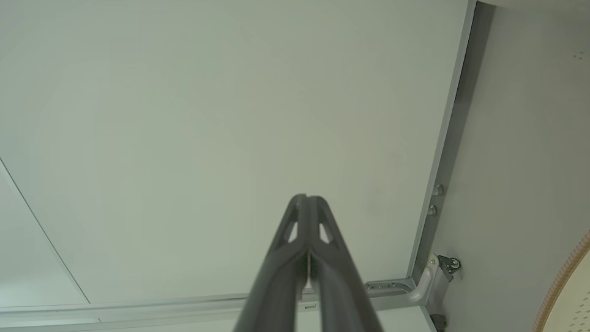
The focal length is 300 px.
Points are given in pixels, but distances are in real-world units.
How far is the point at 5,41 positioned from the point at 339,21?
739mm

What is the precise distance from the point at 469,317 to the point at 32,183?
1301 millimetres

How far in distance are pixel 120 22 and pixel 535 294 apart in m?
1.054

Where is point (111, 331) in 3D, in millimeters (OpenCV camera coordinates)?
(-612, 551, 964)

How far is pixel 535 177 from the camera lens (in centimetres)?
59.2

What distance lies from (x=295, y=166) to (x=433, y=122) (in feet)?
1.258

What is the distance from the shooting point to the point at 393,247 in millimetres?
1006

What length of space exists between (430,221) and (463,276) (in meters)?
0.200

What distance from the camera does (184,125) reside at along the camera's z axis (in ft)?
2.496

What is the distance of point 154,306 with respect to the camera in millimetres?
1059

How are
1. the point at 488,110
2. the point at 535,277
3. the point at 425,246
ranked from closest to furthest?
1. the point at 535,277
2. the point at 488,110
3. the point at 425,246

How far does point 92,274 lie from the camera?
3.262 ft

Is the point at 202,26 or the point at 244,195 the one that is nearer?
the point at 202,26

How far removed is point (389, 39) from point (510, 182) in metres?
0.423

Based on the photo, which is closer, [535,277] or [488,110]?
[535,277]

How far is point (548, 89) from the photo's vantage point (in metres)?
0.552

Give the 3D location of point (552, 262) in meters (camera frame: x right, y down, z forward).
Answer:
(0.504, 0.188, 0.555)

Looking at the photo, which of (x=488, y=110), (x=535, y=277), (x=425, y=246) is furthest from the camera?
(x=425, y=246)

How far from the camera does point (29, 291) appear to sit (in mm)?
1022

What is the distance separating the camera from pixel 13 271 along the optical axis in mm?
972

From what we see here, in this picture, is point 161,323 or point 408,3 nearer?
point 408,3

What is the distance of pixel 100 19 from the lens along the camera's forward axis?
2.099ft

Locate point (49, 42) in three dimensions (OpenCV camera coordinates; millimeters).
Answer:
(-539, -272, 654)
